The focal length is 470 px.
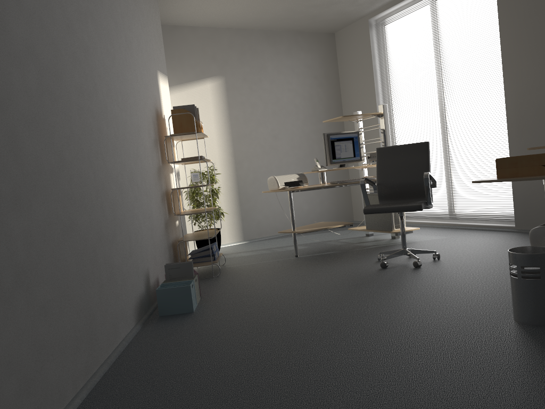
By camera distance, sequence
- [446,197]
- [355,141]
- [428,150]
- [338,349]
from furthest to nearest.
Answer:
1. [446,197]
2. [355,141]
3. [428,150]
4. [338,349]

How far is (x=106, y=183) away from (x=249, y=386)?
1.51 m

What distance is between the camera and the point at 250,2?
5.70 metres

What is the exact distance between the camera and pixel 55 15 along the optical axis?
2352 mm

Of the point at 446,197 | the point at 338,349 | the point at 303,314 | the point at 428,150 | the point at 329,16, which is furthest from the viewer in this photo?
the point at 329,16

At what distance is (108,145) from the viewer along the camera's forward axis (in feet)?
9.72

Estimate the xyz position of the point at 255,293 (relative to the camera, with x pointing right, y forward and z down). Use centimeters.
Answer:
(-13, 367, 69)

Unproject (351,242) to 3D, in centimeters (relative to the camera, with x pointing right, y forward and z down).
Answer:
(95, 565, 45)

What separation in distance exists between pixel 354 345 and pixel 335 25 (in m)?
5.73

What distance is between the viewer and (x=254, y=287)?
3.89 meters

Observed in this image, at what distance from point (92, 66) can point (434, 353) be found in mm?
2458

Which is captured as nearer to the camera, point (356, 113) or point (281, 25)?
point (356, 113)

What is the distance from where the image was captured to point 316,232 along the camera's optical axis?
6.88 metres

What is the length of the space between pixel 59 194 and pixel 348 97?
5.78 meters

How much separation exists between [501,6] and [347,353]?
431 cm

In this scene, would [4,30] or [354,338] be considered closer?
[4,30]

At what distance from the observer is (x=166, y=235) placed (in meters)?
4.33

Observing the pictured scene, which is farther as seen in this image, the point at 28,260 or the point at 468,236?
the point at 468,236

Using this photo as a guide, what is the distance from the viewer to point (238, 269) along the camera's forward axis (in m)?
4.75

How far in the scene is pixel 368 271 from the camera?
398 cm

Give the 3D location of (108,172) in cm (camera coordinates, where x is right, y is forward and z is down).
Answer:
(-101, 289, -19)

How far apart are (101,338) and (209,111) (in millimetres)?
4395

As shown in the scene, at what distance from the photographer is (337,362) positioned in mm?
2203
